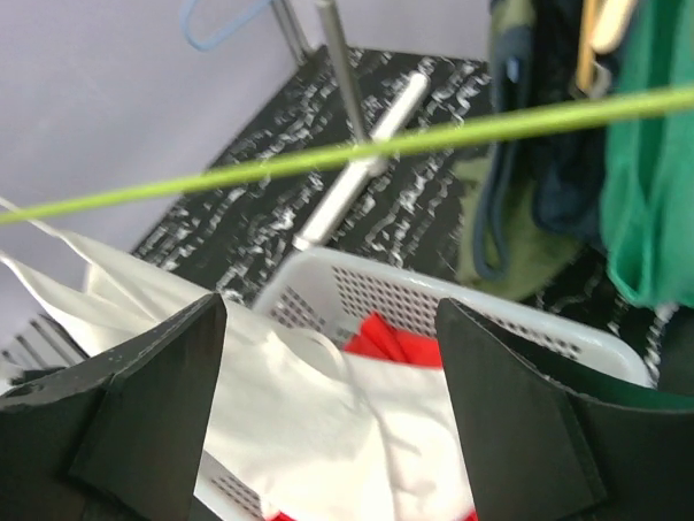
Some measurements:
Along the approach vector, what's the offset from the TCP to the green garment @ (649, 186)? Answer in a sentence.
Ignoring sideways offset, the green garment @ (649, 186) is ahead of the fingertips along the gripper's axis by 13.5 centimetres.

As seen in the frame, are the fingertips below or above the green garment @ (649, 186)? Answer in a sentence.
The fingertips appear below the green garment @ (649, 186) in the frame.

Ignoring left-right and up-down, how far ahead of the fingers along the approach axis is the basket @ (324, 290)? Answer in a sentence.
Along the gripper's pointing direction, the basket @ (324, 290) lies ahead of the fingertips by 21.7 centimetres.

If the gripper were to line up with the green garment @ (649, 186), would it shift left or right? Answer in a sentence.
To line up with the green garment @ (649, 186), the gripper must shift right.

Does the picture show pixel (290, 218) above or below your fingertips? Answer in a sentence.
In the picture, pixel (290, 218) is above the fingertips.

